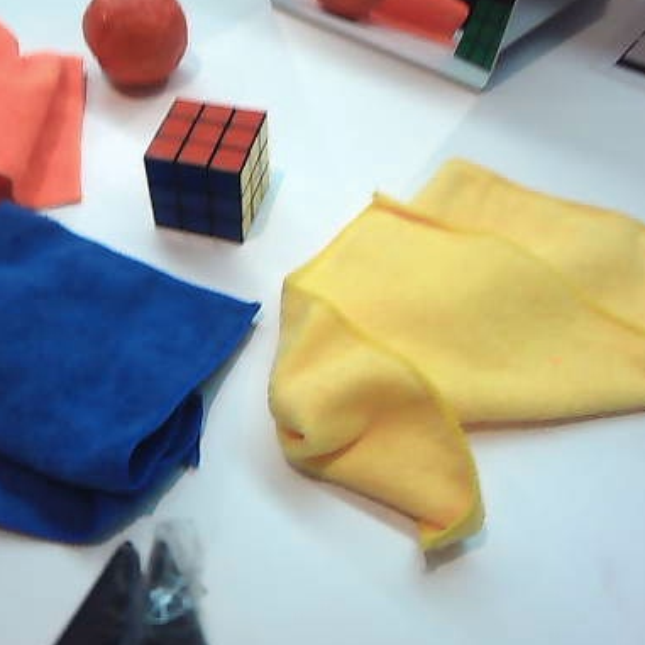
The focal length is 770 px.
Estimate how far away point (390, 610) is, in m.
0.31
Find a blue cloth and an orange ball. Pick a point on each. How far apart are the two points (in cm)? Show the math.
Blue cloth: pixel (53, 356), depth ≈ 37.7 cm
Orange ball: pixel (132, 22), depth ≈ 51.5 cm
Offset across the image ≈ 20.6 cm
Depth offset = 51.5 - 37.7 = 13.8 cm
Straight-line distance = sqrt(offset across the image^2 + depth offset^2) = sqrt(20.6^2 + 13.8^2) = 24.8 cm
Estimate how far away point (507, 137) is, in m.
0.51
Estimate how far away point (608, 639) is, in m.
0.30
